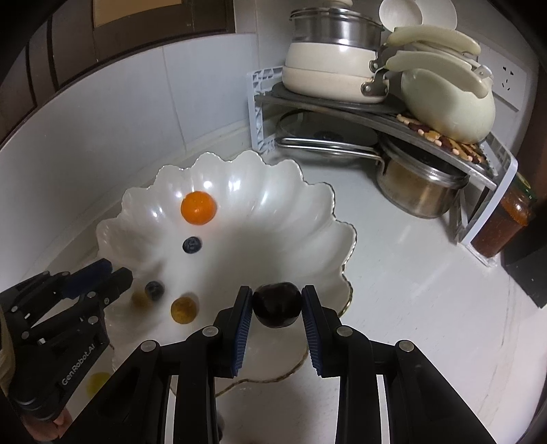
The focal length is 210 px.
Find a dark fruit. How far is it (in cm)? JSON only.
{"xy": [276, 302], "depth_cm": 10.6}
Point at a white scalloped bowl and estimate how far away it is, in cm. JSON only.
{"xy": [274, 229], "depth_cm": 25.4}
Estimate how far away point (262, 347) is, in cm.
15.3
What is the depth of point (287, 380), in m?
0.156
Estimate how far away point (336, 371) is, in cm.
6.5
